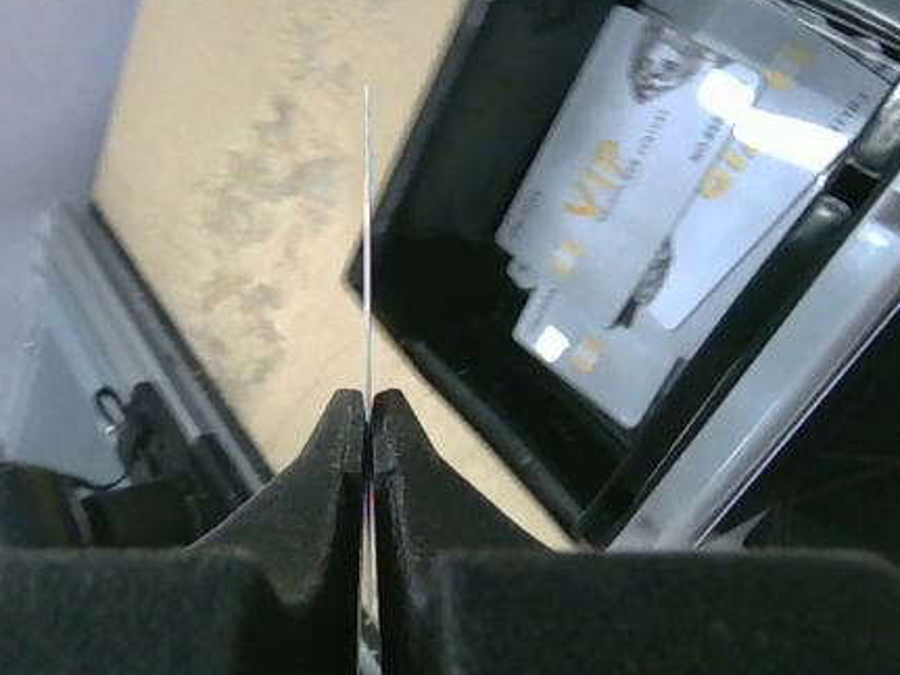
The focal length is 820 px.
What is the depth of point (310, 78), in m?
0.408
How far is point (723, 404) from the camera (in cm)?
17.9
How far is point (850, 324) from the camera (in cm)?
16.0
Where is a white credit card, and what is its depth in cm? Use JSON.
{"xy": [642, 128], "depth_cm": 24.8}
